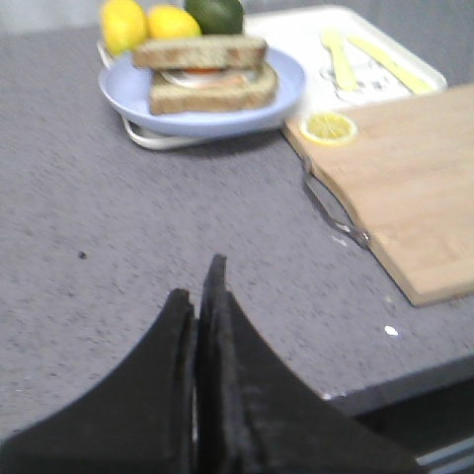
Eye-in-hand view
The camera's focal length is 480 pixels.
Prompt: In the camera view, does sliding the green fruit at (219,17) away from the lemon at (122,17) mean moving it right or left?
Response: Right.

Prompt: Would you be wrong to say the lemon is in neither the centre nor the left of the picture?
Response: Yes.

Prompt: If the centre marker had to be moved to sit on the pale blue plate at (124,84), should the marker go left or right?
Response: Left.

